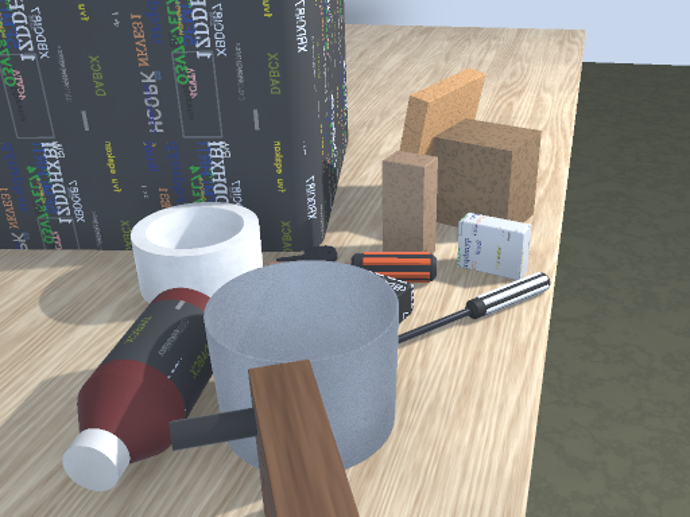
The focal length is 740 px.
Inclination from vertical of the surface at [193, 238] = 0 degrees
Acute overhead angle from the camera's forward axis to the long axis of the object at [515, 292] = 58 degrees
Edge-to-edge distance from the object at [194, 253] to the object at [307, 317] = 9.3 cm
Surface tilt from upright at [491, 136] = 90 degrees
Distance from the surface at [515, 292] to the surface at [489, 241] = 5.5 cm
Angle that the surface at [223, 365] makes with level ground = 88 degrees
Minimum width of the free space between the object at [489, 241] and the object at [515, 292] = 1.2 cm
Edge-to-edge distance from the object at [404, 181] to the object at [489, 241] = 2.7 cm
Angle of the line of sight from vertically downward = 62 degrees
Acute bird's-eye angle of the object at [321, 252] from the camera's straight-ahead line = 79 degrees
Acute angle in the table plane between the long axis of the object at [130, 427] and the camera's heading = 12 degrees
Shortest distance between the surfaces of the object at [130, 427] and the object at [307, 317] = 0.7 cm
